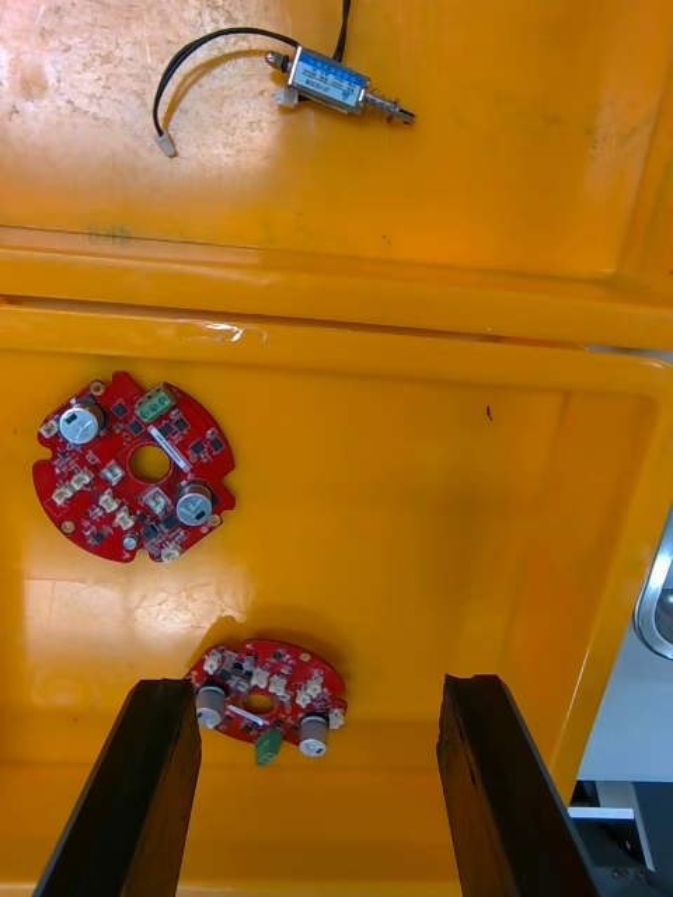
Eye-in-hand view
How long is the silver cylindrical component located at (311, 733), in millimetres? approximately 22mm
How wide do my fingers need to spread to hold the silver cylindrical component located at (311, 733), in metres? approximately 0.015m
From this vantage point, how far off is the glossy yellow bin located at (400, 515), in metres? approximately 0.287m
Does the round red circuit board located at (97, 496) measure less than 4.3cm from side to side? no
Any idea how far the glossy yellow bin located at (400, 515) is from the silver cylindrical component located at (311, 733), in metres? approximately 0.138m
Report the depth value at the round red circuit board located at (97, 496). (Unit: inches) approximately 10.4in
